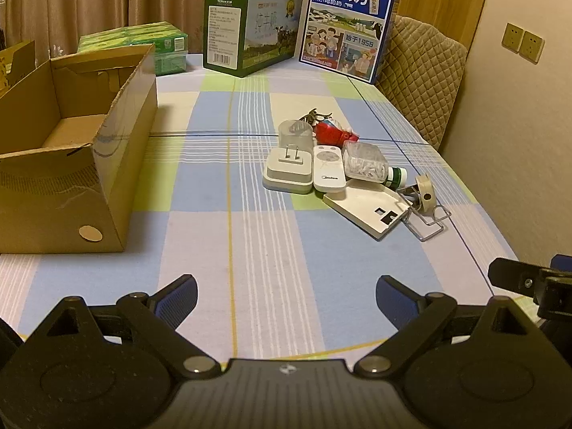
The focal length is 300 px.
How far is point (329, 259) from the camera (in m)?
0.309
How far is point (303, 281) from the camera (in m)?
0.285
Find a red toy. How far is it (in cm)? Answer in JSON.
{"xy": [334, 133], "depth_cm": 45.2}
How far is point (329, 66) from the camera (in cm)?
77.1
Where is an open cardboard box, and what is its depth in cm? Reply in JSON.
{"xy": [54, 151], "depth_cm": 17.7}
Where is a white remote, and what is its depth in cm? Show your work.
Location: (328, 174)
Opposite edges: (313, 169), (343, 169)
Span in the image = 343 - 313 = 30 px
Real span ≈ 4.1 cm
Distance = focal length * real span / span in the image = 300 * 4.1 / 30 = 41.0 cm
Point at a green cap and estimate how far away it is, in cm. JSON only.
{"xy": [393, 177], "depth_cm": 39.8}
